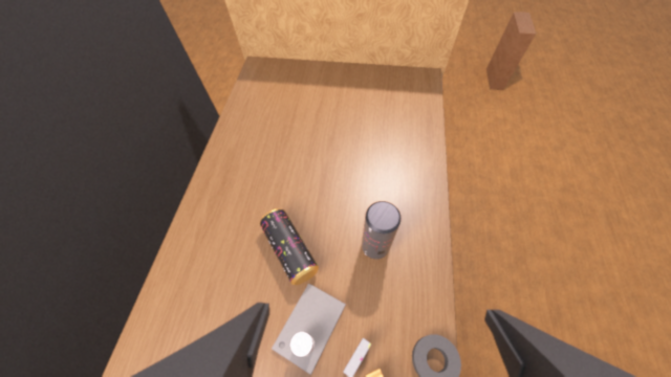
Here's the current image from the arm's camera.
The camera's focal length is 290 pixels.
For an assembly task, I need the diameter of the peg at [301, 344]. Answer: 1.2 inches
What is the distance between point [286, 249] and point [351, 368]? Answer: 7.9 inches
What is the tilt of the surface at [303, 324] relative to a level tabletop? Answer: 0°
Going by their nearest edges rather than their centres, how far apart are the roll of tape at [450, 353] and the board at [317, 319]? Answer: 4.8 inches
